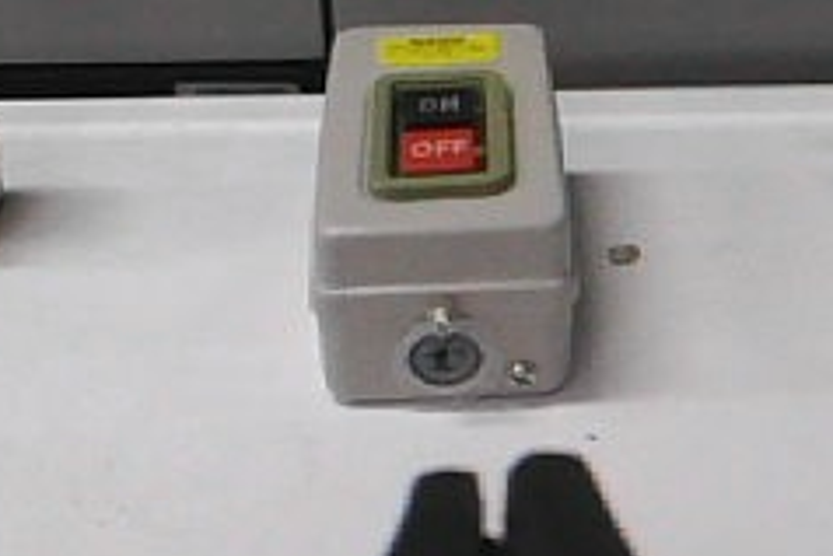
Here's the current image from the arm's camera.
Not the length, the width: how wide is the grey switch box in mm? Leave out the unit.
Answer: 57
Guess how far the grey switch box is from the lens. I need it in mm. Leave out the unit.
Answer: 376
